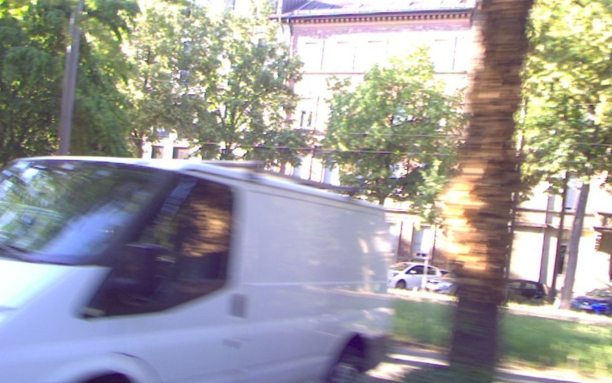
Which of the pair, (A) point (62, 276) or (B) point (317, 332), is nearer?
(A) point (62, 276)

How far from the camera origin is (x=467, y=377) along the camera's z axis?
432 cm

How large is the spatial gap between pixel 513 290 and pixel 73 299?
2.96 m

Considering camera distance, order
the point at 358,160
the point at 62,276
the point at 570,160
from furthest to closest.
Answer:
the point at 358,160 > the point at 570,160 > the point at 62,276

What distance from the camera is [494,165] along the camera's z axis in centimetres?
455

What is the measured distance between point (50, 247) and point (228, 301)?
4.02 ft

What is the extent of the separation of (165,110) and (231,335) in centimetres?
2727

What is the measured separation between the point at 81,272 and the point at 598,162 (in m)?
26.9

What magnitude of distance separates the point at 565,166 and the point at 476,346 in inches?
963

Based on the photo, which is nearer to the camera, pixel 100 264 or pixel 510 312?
pixel 100 264

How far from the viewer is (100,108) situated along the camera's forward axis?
18.1 meters

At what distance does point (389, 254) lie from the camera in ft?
21.2

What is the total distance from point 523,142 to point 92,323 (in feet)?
10.4

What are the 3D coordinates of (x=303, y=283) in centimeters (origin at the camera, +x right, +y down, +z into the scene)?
(-2, 70, 497)

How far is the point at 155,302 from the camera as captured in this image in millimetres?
3513

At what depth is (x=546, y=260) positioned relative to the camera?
37446 millimetres

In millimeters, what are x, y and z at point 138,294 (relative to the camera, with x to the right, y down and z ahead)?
(-905, 538, 3386)

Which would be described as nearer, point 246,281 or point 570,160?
point 246,281

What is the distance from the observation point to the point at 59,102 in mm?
16891

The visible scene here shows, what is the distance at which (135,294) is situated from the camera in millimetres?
3396

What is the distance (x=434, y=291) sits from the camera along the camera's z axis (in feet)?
91.9

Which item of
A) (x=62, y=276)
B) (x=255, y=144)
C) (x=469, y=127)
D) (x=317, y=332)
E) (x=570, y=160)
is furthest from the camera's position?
(x=255, y=144)

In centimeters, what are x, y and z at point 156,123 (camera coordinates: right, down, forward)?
(-744, -317, 3198)
